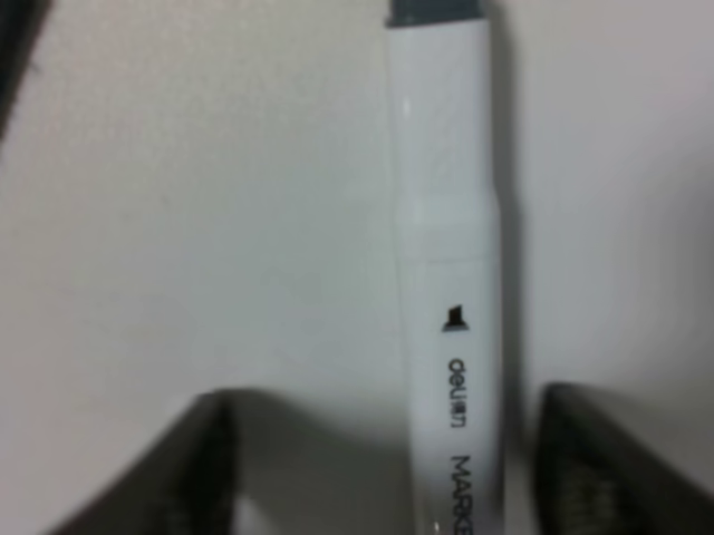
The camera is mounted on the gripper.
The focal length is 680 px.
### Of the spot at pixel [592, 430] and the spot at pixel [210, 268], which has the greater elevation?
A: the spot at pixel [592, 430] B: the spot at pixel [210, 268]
A

